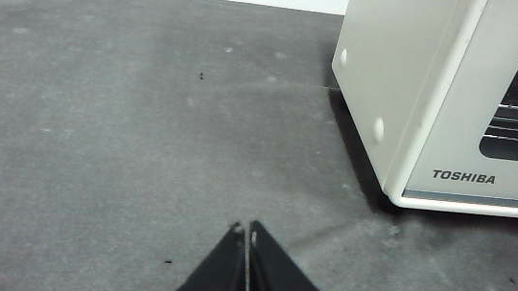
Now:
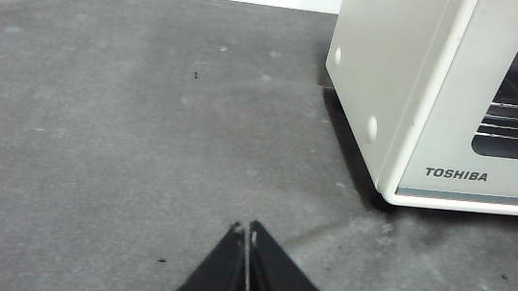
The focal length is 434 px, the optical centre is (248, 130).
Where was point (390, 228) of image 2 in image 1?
[397, 230]
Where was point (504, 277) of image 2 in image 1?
[511, 280]
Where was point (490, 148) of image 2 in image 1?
[498, 151]
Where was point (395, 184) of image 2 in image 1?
[402, 186]
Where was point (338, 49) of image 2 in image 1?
[344, 50]
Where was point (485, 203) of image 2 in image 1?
[493, 205]
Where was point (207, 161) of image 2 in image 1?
[213, 162]
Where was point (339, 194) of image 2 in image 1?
[345, 196]
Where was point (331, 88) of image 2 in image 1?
[337, 89]
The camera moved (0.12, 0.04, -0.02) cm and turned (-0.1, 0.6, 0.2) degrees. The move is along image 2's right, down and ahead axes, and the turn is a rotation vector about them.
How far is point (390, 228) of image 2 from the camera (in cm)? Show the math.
In image 1: (397, 230)
Lens distortion: small
With the camera's turn undone = (397, 230) rotated by (0.1, -0.6, -0.2) degrees = (392, 228)
Disparity in x = 392 - 390 = 2 px, too small to triangulate
Depth ≈ 30.4 cm
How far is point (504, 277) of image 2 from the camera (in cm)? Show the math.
In image 1: (511, 280)
Lens distortion: small
With the camera's turn undone = (511, 280) rotated by (0.1, -0.6, -0.2) degrees = (505, 277)
Disparity in x = 505 - 504 = 1 px, too small to triangulate
Depth ≈ 28.1 cm
